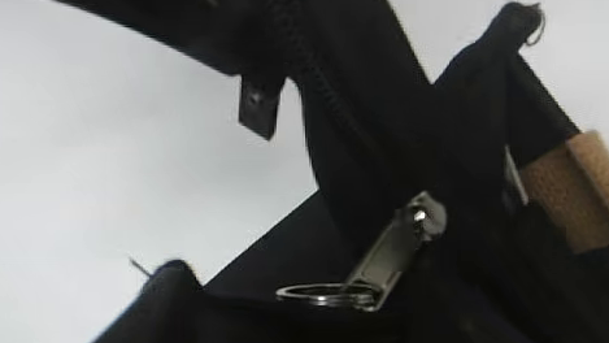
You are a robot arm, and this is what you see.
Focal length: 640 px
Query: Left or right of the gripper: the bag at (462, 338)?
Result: right
